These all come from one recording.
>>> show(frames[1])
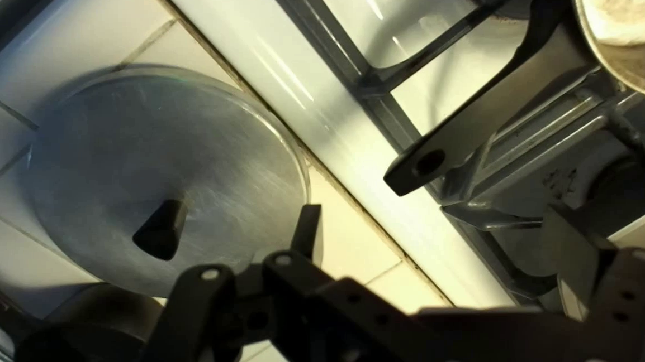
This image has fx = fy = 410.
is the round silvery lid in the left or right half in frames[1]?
Left
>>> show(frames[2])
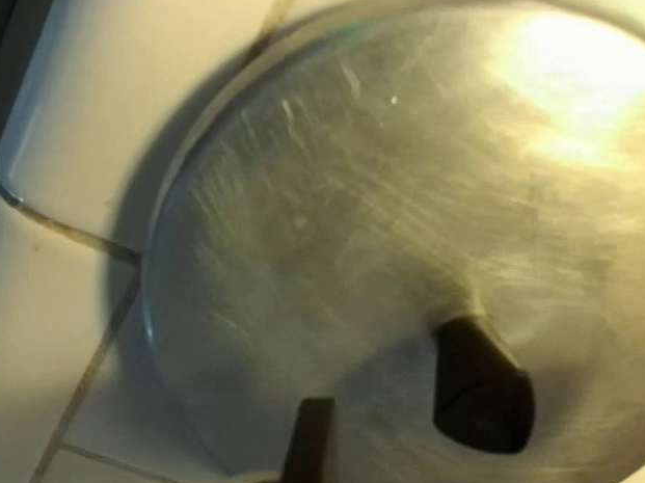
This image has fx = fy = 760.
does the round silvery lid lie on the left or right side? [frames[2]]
Right
